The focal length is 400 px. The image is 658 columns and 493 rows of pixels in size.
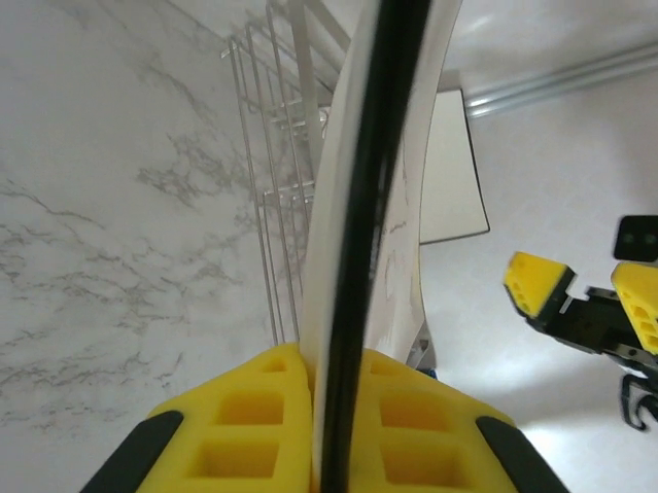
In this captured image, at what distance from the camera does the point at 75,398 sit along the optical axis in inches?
8.96

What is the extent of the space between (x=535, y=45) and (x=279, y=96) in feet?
1.21

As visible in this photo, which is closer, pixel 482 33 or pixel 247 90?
pixel 247 90

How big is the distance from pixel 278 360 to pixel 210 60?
1.305 feet

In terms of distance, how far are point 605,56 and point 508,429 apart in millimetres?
790

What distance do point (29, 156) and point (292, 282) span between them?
30.5cm

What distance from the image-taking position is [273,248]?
45.9 centimetres

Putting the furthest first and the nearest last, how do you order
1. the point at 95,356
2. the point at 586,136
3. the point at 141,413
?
the point at 586,136
the point at 141,413
the point at 95,356

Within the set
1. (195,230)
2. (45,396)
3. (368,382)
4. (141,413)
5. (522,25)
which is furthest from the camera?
(522,25)

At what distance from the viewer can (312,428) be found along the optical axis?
0.197 feet

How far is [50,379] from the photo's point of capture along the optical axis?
217mm

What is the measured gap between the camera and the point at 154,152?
0.32m

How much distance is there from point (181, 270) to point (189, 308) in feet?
0.10

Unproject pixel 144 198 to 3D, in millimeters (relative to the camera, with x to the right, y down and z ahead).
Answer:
(-137, -36, 298)

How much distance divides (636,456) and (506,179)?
53.2 centimetres

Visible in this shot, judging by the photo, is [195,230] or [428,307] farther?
[428,307]

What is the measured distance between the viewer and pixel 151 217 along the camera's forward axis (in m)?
0.30

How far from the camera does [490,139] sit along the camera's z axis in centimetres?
76.5

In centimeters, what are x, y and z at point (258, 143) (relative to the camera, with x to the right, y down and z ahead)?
(-8.1, -11.9, 46.4)

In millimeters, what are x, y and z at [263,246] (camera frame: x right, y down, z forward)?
(-70, 0, 431)

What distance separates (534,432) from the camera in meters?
0.76

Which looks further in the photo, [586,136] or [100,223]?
[586,136]

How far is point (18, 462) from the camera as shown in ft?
0.65
